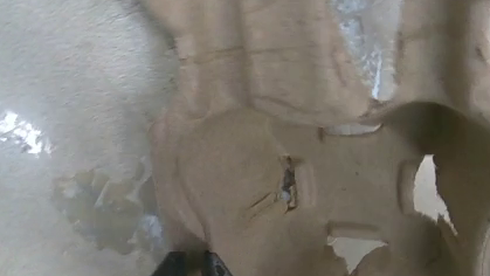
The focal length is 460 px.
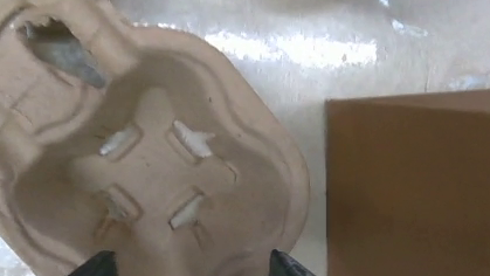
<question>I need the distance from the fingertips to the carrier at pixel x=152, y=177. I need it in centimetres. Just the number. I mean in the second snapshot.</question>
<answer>7.0</answer>
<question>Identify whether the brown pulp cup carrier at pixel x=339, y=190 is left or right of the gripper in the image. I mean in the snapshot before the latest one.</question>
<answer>right</answer>
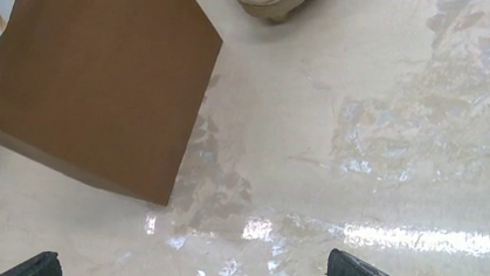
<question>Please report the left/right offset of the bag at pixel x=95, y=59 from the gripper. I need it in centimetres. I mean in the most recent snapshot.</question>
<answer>left 8.0</answer>
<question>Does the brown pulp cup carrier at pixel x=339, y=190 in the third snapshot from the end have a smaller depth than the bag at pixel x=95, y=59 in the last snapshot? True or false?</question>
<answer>True.</answer>
